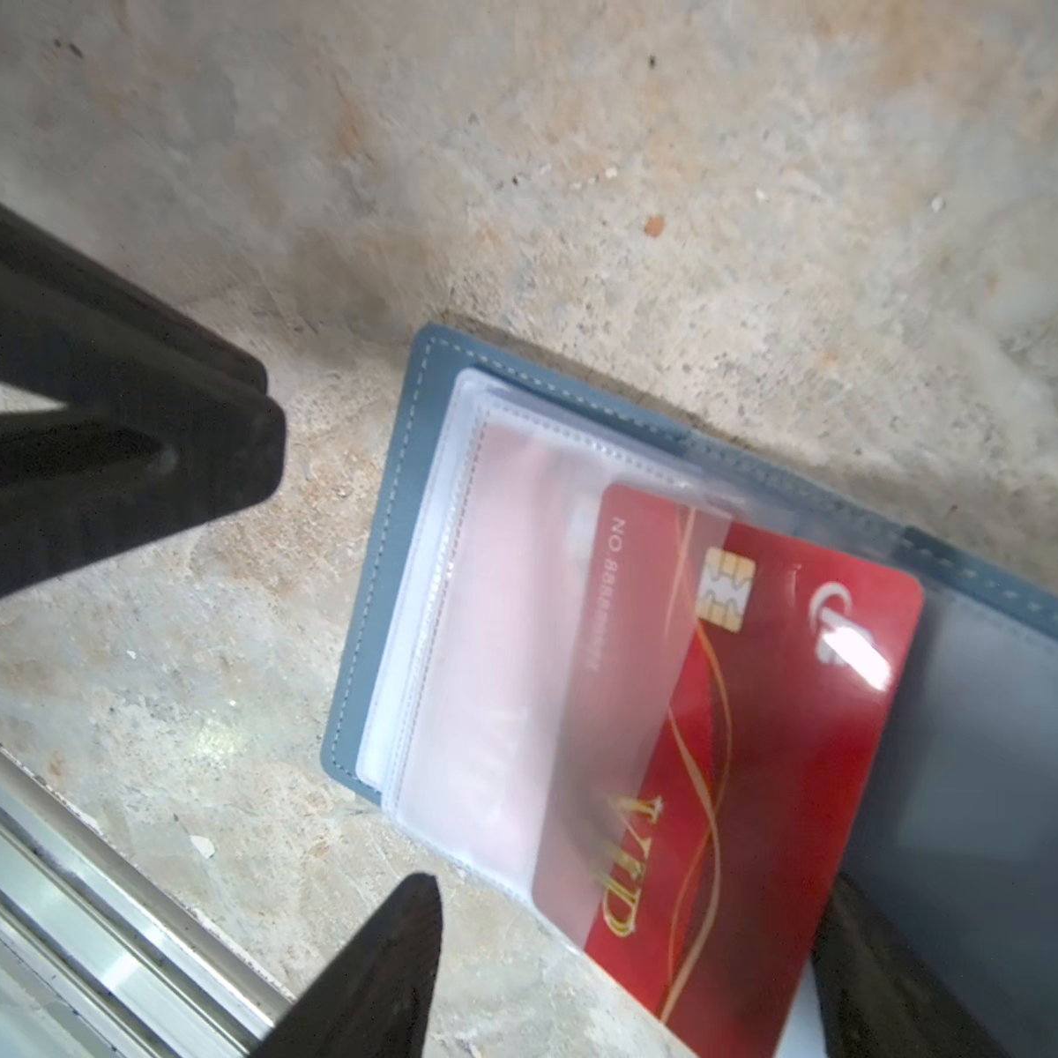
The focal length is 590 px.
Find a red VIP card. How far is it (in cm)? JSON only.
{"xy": [742, 648], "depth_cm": 9.1}
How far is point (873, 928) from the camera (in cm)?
7.8
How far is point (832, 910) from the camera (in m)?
0.084
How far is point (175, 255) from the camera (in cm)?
13.8
